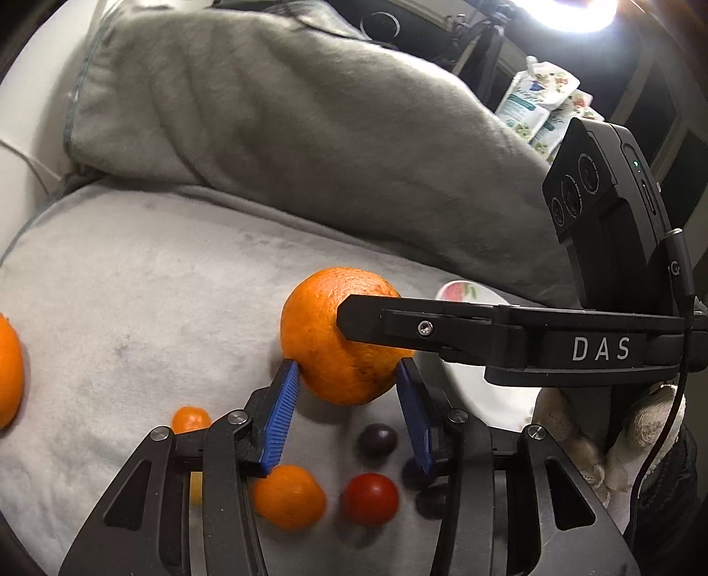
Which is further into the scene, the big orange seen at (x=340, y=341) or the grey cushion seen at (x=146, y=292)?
grey cushion

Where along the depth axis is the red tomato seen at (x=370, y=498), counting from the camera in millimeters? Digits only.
111

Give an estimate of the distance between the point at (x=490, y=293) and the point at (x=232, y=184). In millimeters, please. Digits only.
304

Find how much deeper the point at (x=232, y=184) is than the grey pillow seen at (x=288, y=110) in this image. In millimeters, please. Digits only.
58

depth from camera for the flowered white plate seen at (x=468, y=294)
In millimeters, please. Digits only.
272

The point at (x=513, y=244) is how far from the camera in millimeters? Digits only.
315

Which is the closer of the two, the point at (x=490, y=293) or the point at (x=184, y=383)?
point at (x=184, y=383)

